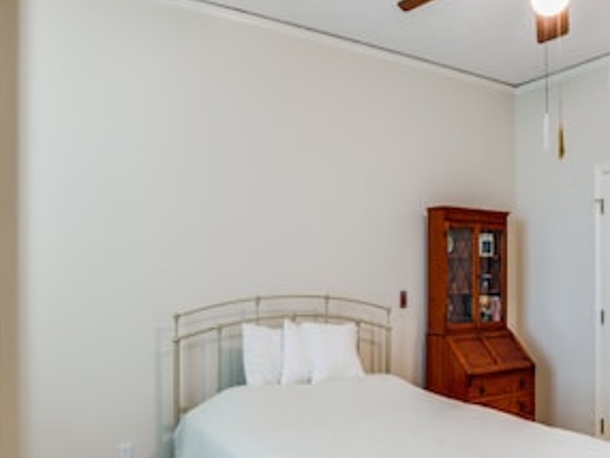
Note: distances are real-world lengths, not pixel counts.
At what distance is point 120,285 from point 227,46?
1498 millimetres

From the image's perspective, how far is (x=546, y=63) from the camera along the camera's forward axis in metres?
4.21

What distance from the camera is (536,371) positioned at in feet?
13.9

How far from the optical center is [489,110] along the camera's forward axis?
455 cm

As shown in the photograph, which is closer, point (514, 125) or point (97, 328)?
point (97, 328)

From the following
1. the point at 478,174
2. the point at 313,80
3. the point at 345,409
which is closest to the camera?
the point at 345,409

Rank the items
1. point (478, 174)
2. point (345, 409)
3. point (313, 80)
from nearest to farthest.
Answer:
point (345, 409), point (313, 80), point (478, 174)

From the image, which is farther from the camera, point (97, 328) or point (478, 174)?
point (478, 174)

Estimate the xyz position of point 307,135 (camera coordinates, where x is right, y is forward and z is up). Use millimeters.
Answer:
(18, 3664, 557)

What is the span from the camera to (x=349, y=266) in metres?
3.75

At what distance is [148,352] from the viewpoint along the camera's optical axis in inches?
119

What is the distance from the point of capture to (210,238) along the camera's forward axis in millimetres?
3264

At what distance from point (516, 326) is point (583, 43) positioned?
211cm

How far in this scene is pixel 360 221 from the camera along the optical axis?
12.5 feet

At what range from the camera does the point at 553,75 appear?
442 cm

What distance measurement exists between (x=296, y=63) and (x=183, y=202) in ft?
3.81

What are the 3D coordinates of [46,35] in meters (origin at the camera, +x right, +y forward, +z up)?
(-1.26, 2.94, 0.92)

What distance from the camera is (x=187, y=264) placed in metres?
3.18

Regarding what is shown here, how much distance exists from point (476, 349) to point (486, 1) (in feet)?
7.17

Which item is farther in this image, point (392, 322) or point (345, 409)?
point (392, 322)

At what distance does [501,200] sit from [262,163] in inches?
83.7

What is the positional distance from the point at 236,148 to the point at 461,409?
6.22 feet

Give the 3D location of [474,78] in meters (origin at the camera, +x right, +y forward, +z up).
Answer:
(1.28, 4.45, 1.11)
